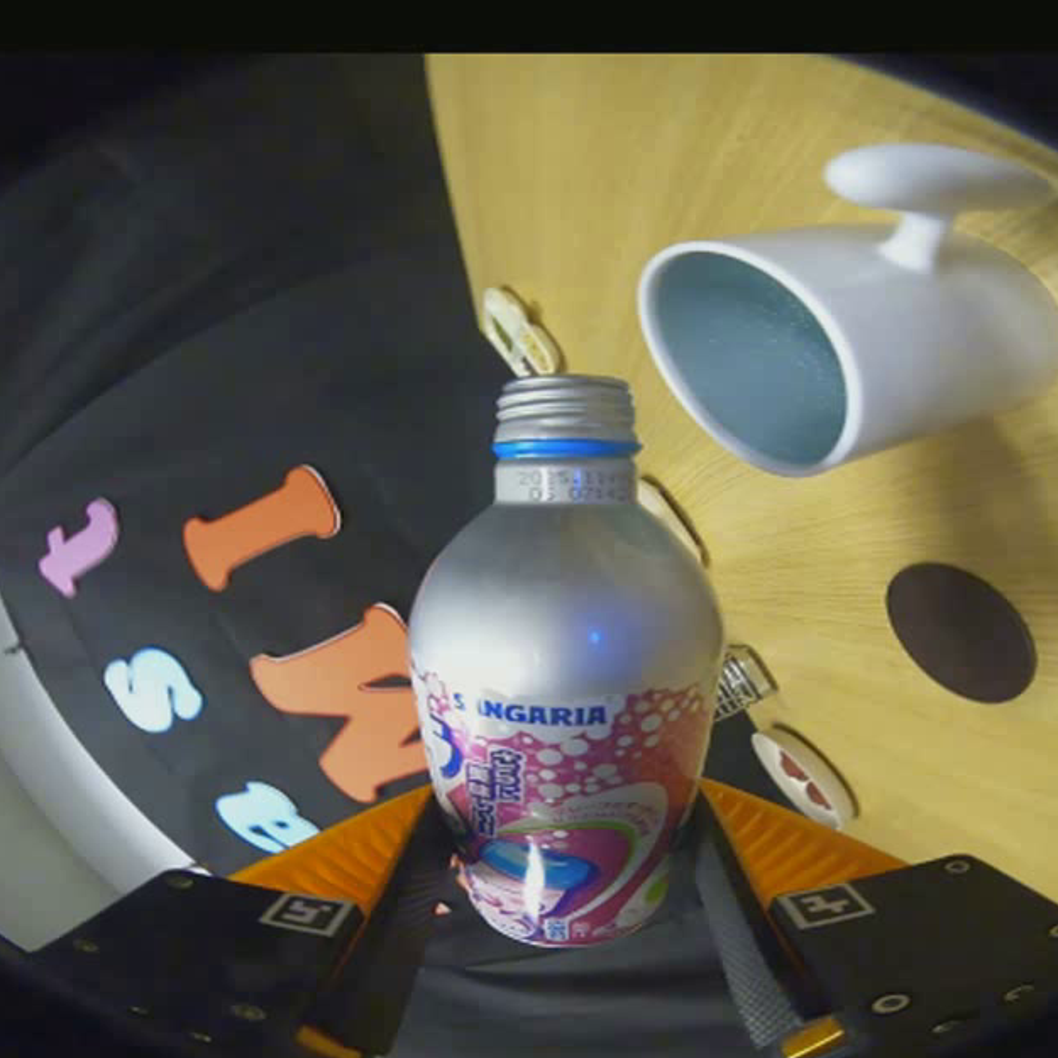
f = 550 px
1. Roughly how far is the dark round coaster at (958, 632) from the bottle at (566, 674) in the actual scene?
213 mm
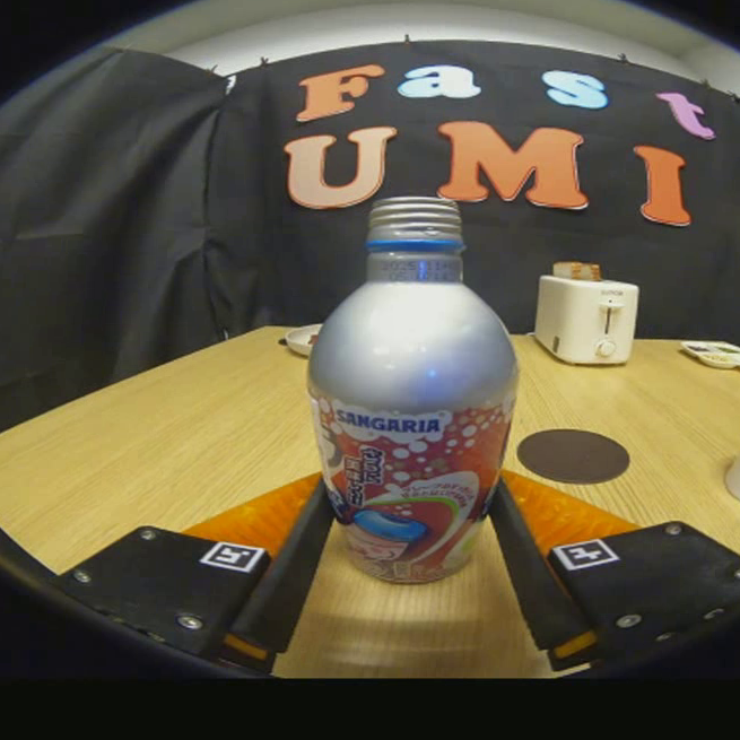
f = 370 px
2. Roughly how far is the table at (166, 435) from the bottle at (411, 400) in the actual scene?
299 mm
